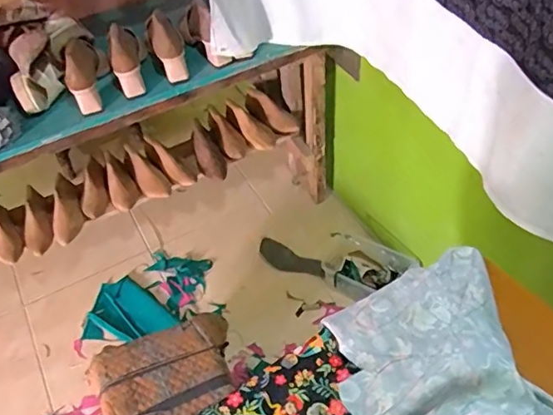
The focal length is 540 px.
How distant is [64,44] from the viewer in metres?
1.210

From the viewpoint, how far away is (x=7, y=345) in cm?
159.0

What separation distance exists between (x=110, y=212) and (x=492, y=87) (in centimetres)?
106.6

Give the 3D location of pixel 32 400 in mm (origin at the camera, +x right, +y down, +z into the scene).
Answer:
(-664, 525, 1440)

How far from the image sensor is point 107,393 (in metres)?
1.126

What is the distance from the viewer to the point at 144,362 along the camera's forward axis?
116.9cm

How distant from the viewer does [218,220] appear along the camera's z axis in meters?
1.810

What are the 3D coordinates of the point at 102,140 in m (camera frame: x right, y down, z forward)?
(-0.685, -0.258, 2.162)

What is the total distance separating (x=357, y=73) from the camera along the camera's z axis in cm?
141.7

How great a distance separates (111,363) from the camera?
3.835ft

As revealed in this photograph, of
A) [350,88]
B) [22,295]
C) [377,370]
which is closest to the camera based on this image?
[377,370]

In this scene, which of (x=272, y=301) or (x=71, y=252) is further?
(x=71, y=252)

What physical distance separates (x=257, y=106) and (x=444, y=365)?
130.9 centimetres

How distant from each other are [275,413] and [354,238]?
1.070 metres

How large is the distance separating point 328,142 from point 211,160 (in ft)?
1.166

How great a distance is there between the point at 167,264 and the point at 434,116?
96.3 cm

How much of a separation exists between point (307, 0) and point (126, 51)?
0.434 meters

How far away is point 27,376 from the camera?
1.504 metres

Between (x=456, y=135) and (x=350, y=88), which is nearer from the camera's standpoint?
(x=456, y=135)

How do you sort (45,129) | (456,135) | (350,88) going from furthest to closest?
(350,88) → (45,129) → (456,135)

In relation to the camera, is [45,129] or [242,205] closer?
[45,129]

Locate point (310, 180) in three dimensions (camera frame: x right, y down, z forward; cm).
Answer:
(11.3, -8.5, 179.7)

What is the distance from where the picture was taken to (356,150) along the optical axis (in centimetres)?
162.1
